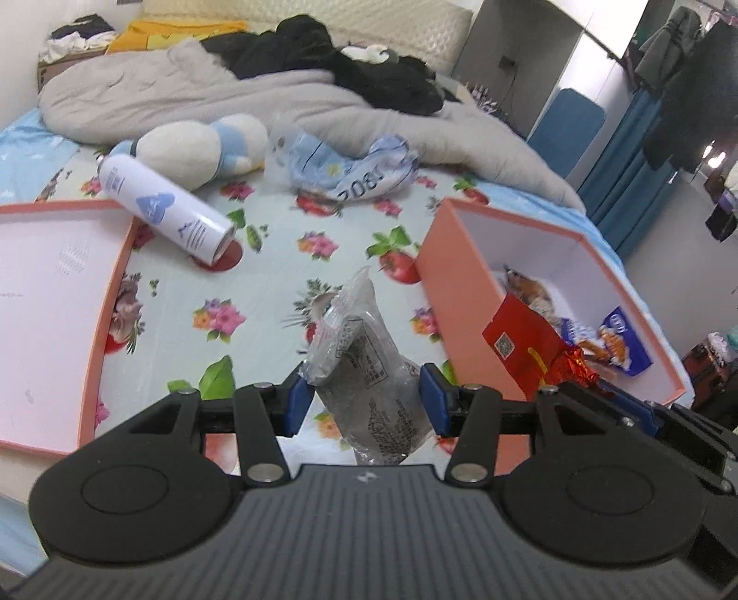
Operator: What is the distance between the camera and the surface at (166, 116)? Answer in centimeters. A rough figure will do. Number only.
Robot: 50
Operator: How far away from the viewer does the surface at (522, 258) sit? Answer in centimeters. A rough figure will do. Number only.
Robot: 55
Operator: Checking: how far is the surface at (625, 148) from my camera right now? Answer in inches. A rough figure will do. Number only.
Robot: 69
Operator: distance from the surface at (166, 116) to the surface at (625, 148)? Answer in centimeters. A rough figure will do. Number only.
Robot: 258
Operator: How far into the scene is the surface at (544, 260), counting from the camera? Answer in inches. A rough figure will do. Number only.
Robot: 22
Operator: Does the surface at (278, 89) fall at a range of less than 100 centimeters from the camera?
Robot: Yes
